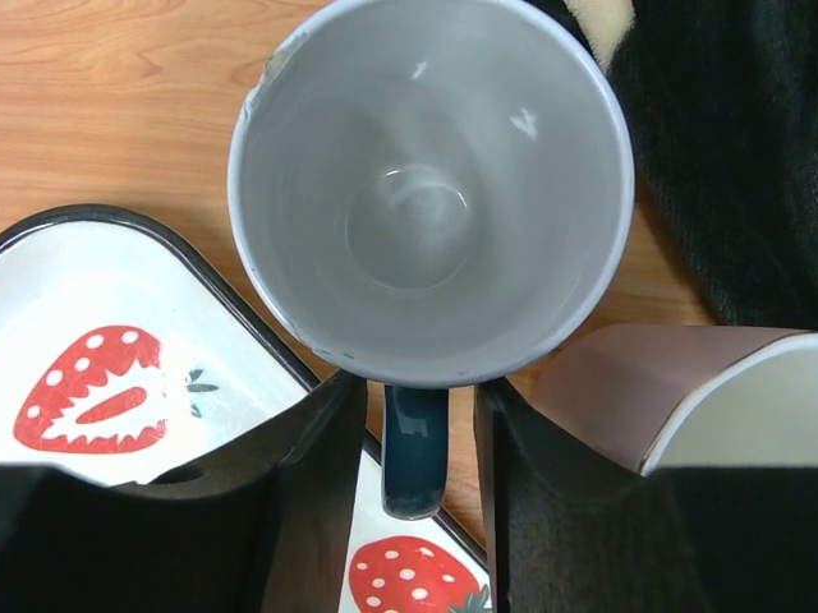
Operator: does the tool need to go right to center on the white strawberry tray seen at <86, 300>
Answer yes or no.
Robot: no
Operator: What is the forward (approach-axis) distance from the jaw tips to the mug seen at <432, 165>? Use a full sentence.
Robot: Counting only the direction the gripper points, the mug seen at <432, 165> is ahead of the jaw tips by 0.045 m.
Operator: What's the lateral misalignment of the mug seen at <432, 165> relative to the jaws? Use a full sentence.
Robot: The left/right displacement of the mug seen at <432, 165> relative to the tool tip is 0.003 m to the right.
